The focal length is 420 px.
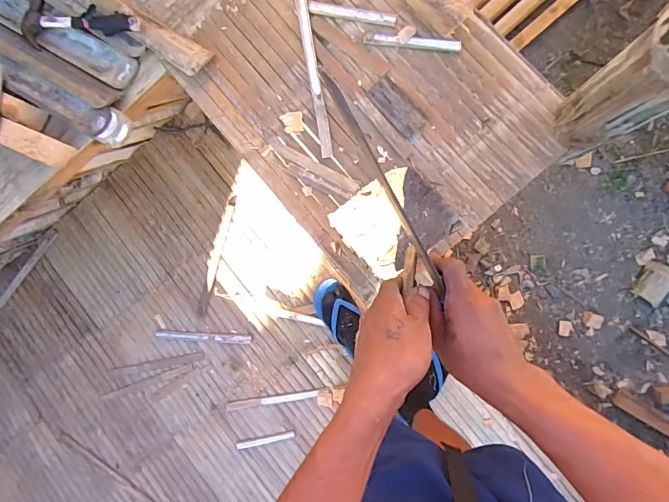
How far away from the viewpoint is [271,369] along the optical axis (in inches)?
48.80

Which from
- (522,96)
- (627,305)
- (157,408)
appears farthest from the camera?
(627,305)

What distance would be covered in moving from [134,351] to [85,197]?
1.717ft

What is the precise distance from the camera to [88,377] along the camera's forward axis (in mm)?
1281

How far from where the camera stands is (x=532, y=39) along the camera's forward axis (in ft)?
5.10

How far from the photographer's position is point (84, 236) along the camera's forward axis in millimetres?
1308

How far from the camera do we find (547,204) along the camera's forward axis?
148.0cm

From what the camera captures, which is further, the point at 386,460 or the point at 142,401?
the point at 142,401

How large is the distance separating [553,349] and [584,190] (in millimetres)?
555

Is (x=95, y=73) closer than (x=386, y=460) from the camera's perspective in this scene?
No

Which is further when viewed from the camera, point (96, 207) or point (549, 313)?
point (549, 313)

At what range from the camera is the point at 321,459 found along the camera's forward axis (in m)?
0.30

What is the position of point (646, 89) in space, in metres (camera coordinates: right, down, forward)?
(0.365, -0.190, 0.506)

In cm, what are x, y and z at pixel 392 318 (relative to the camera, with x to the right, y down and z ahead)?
(4.9, 5.7, 36.0)

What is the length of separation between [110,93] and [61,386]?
1.00m

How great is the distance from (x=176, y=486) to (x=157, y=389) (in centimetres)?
28.9

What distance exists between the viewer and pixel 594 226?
4.827 feet

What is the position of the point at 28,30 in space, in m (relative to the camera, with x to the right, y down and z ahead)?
(-0.622, -0.448, 0.803)

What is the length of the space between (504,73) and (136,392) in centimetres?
127.6

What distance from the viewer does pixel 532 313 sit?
4.836 feet

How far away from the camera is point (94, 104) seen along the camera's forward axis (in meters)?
0.76

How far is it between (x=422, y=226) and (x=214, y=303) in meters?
0.93

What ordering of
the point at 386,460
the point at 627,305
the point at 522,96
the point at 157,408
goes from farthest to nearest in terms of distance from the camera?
the point at 627,305
the point at 157,408
the point at 522,96
the point at 386,460
